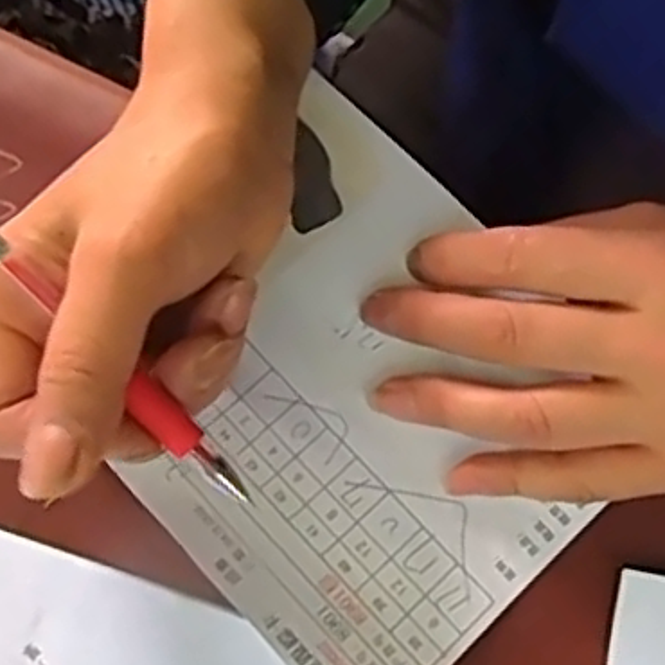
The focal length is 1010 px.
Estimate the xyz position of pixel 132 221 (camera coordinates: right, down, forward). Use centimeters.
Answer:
(-5.2, -2.9, 26.3)

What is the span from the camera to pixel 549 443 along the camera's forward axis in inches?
11.83

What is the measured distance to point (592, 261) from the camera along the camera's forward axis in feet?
0.94

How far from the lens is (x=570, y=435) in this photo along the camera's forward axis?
29.7 cm

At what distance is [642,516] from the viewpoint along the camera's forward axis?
32.3cm

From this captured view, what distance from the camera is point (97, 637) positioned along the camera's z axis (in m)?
0.32

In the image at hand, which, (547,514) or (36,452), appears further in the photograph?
(547,514)

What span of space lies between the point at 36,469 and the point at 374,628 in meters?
0.12

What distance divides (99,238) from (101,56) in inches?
29.49

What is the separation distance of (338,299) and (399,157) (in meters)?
0.06

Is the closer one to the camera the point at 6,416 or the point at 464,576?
the point at 6,416

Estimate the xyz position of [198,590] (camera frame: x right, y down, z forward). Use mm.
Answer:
(-42, 80, 320)

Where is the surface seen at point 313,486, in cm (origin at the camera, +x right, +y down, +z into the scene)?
(-0.6, 4.9, 32.9)

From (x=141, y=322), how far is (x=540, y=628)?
157 millimetres

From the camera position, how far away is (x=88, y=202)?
0.889 feet

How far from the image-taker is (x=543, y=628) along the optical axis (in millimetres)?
317

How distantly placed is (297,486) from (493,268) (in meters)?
0.09

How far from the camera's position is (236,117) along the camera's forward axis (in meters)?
0.28

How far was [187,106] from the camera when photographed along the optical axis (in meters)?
0.28

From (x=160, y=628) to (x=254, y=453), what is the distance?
61 mm
